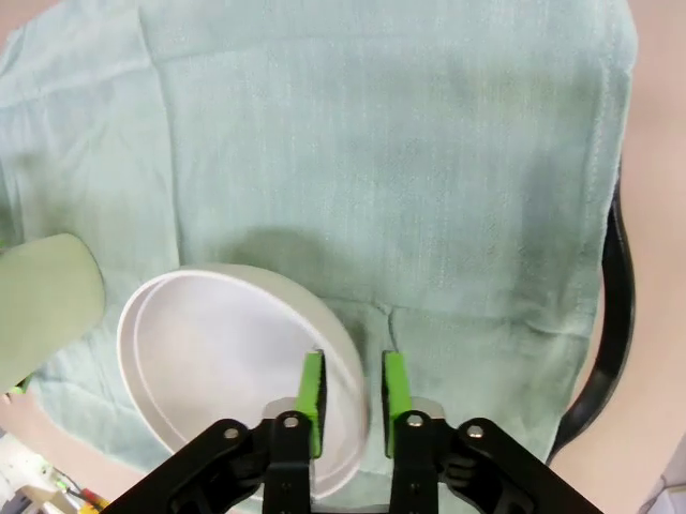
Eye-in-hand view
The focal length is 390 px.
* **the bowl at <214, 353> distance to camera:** 17.8 centimetres
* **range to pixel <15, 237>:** 22.6 centimetres
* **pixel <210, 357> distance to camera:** 17.8 centimetres
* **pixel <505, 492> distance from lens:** 7.7 centimetres
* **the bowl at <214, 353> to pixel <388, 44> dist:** 15.7 centimetres
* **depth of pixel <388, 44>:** 13.2 centimetres
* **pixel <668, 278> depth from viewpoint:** 13.5 centimetres
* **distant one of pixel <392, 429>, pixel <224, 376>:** Pixel <224, 376>
